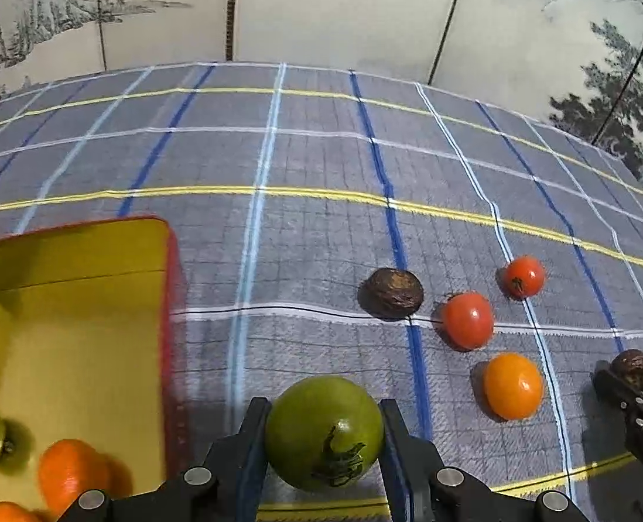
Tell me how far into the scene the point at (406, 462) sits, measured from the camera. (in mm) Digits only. 76
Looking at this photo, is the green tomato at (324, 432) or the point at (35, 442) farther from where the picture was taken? point at (35, 442)
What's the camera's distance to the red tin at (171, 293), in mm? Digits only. 160
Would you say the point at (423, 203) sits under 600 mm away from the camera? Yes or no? yes
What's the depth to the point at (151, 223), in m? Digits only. 0.178
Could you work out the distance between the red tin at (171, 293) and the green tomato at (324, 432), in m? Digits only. 0.106
